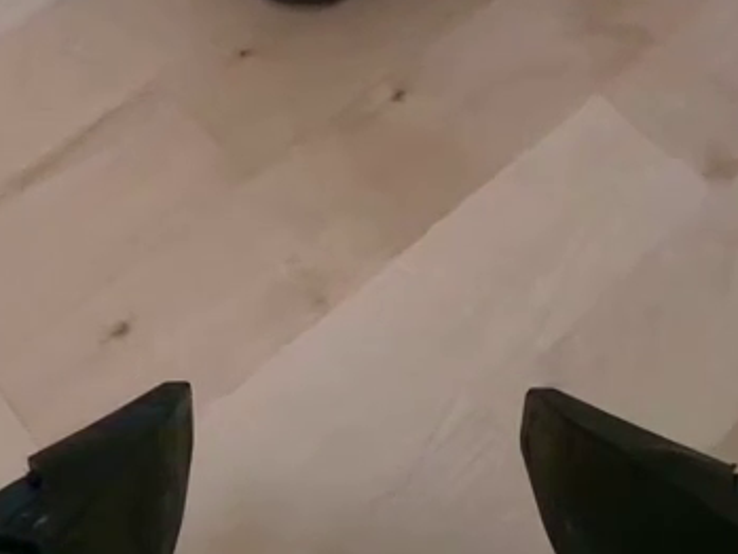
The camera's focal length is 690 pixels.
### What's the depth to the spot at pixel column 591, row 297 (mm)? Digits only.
204

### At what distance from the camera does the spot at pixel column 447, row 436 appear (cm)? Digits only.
18.4

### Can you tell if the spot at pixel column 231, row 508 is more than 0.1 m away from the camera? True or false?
True

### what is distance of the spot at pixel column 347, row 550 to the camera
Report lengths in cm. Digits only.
17.1

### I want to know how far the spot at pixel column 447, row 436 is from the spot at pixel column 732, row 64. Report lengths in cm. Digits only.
15.9

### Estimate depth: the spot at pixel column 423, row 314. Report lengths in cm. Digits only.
19.7

